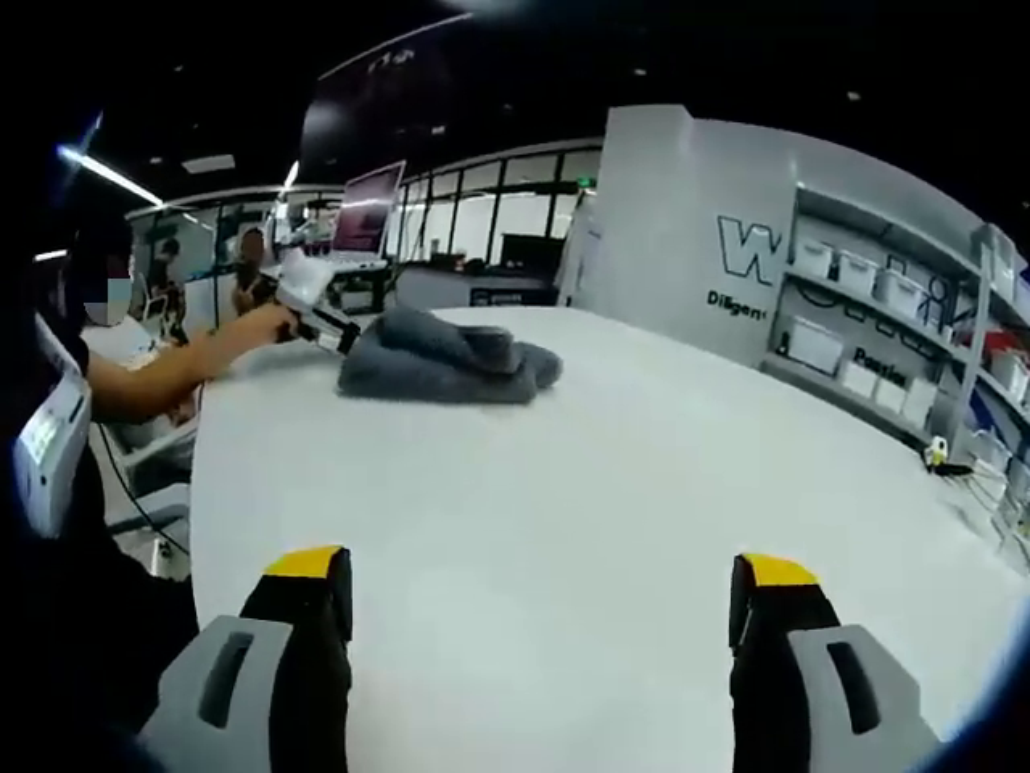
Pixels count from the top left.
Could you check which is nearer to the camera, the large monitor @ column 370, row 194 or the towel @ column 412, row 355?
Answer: the towel
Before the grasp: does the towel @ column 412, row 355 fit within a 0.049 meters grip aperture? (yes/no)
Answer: no
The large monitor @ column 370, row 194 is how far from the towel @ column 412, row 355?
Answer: Best guess: 61.0 centimeters.
